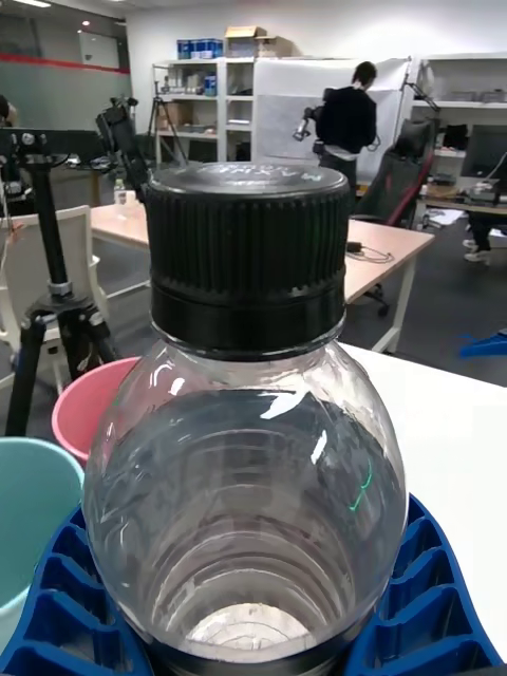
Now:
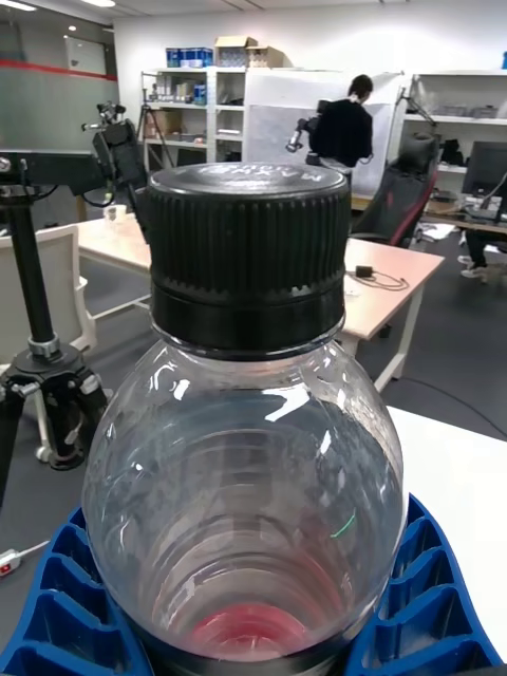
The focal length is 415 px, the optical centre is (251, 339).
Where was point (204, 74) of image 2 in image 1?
[214, 65]
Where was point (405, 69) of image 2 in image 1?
[411, 55]
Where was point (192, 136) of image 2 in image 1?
[203, 127]
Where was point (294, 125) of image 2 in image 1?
[301, 113]
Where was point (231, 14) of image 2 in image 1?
[241, 5]
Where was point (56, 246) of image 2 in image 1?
[71, 225]
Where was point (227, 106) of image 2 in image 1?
[237, 96]
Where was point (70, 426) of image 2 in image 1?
[81, 355]
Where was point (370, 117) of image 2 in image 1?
[374, 104]
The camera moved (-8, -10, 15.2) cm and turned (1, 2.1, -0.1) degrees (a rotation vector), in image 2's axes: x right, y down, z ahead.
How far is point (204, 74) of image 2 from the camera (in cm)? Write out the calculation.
Match in image 1: (214, 65)
Lens distortion: small
Corrected for the turn = (214, 65) rotated by (-1, -2.1, 0.1) degrees = (200, 74)
Disparity in x = 200 − 204 = -4 px, too small to triangulate
Estimated depth ≈ 629.4 cm
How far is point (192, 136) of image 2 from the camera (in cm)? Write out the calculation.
Match in image 1: (203, 127)
Lens distortion: small
Corrected for the turn = (203, 127) rotated by (-1, -2.1, 0.1) degrees = (188, 135)
Disparity in x = 188 − 192 = -4 px, too small to triangulate
Estimated depth ≈ 668.5 cm
